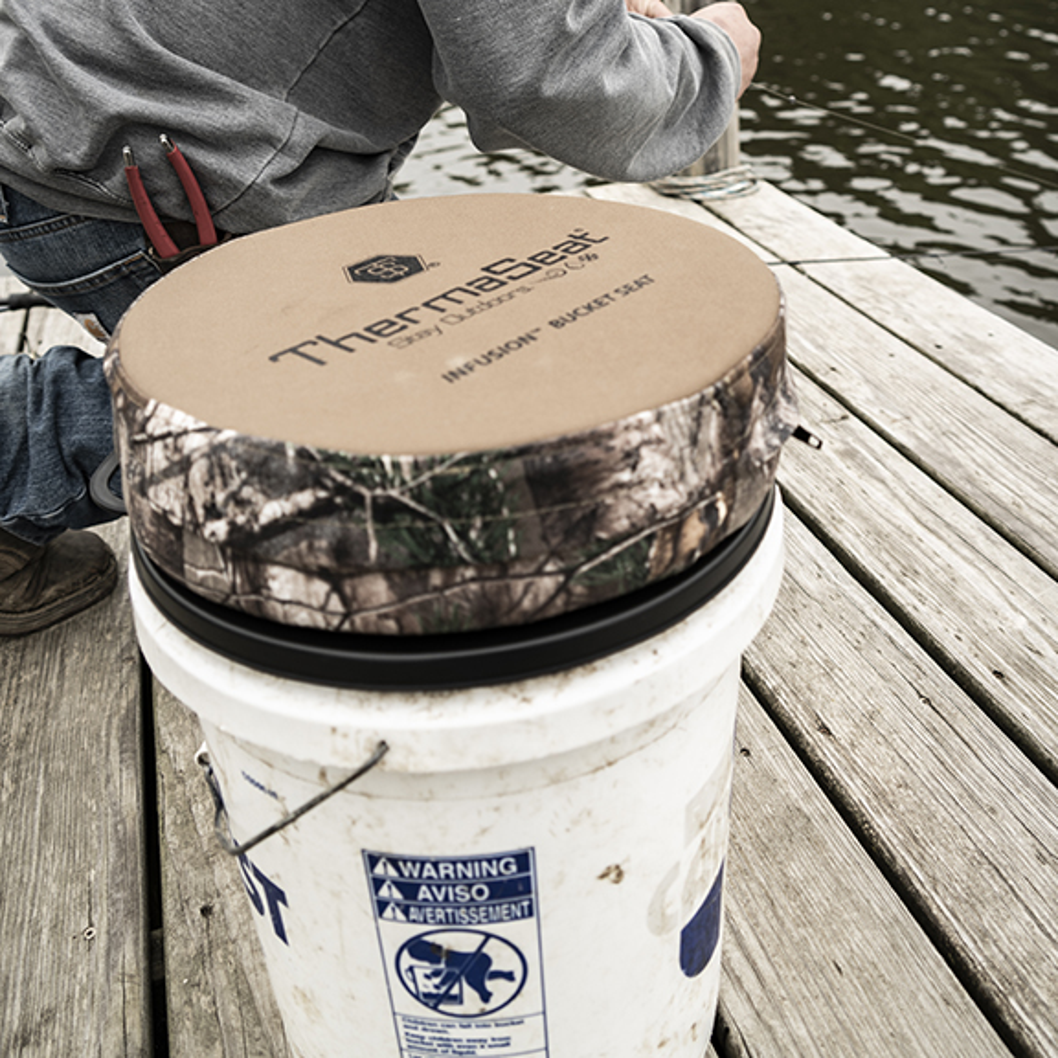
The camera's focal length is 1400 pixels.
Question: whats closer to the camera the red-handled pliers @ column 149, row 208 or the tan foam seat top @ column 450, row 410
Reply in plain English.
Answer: In this photo, of the red-handled pliers @ column 149, row 208 and the tan foam seat top @ column 450, row 410, the one closer to the camera is the tan foam seat top.

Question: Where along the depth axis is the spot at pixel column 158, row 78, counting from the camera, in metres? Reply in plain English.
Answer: From the lens, the spot at pixel column 158, row 78 is about 0.980 m away.

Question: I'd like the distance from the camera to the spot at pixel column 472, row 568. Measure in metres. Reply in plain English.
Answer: The spot at pixel column 472, row 568 appears at a camera distance of 0.612 m.

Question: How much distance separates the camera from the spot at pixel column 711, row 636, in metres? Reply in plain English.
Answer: The camera is separated from the spot at pixel column 711, row 636 by 0.665 m.

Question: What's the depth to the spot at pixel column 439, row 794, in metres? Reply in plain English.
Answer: Measured from the camera, the spot at pixel column 439, row 794 is 0.657 m away.

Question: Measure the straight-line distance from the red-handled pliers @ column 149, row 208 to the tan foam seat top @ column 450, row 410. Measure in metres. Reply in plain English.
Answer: The vector from the red-handled pliers @ column 149, row 208 to the tan foam seat top @ column 450, row 410 has a length of 0.490 m.

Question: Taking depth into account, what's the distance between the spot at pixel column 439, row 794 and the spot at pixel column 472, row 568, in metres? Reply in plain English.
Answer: The direct distance between the spot at pixel column 439, row 794 and the spot at pixel column 472, row 568 works out to 0.118 m.

